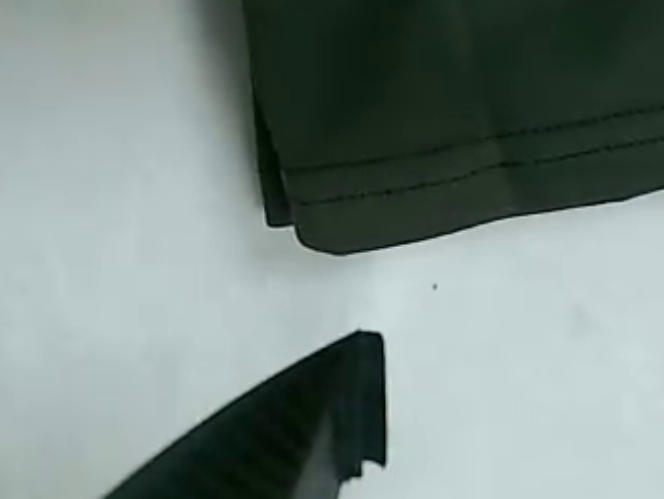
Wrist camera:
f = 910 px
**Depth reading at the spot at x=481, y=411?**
The range from the camera to the spot at x=481, y=411 is 21.9cm.

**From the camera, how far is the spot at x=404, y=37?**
The spot at x=404, y=37 is at a depth of 17.4cm.

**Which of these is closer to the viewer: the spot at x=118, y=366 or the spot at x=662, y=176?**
Out of the spot at x=118, y=366 and the spot at x=662, y=176, closest to the camera is the spot at x=662, y=176.

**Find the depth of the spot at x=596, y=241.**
The scene depth at the spot at x=596, y=241 is 20.8cm.

